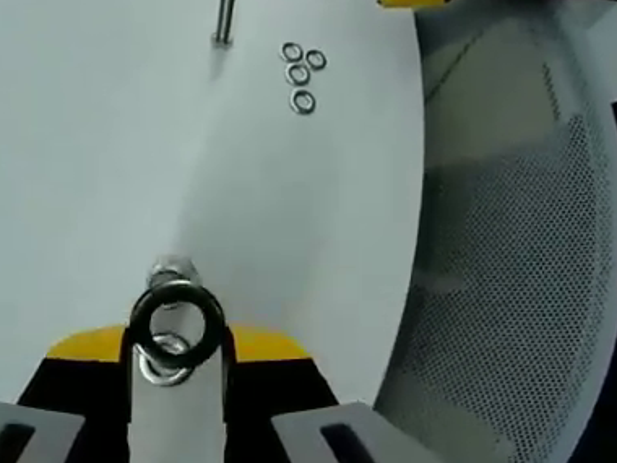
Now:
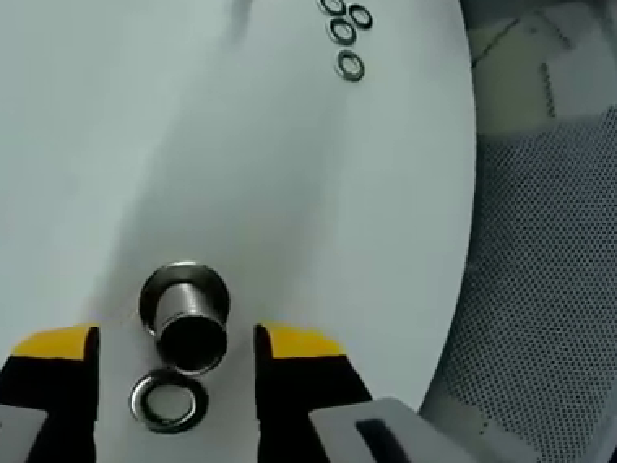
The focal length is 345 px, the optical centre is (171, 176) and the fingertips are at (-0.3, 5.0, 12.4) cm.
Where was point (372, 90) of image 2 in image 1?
[324, 121]
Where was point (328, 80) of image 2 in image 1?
[286, 116]
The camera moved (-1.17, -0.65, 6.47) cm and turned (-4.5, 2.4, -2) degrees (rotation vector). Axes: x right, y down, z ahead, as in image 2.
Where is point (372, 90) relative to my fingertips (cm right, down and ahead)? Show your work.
Same point in image 1: (324, 121)
Lens distortion: too large to triangulate
Depth ≈ 16.7 cm
Right of the camera ≈ 11.4 cm
Down from the camera ≈ -4.9 cm
Offset = (right, down, depth) - fingertips = (11.4, -4.9, 16.7) - (-0.3, 5.0, 12.4) = (11.7, -9.9, 4.3) cm
Between the fingers? no
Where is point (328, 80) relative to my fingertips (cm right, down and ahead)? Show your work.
Same point in image 1: (286, 116)
Lens distortion: too large to triangulate
Depth ≈ 16.7 cm
Right of the camera ≈ 8.5 cm
Down from the camera ≈ -5.2 cm
Offset = (right, down, depth) - fingertips = (8.5, -5.2, 16.7) - (-0.3, 5.0, 12.4) = (8.8, -10.2, 4.3) cm
Between the fingers? no
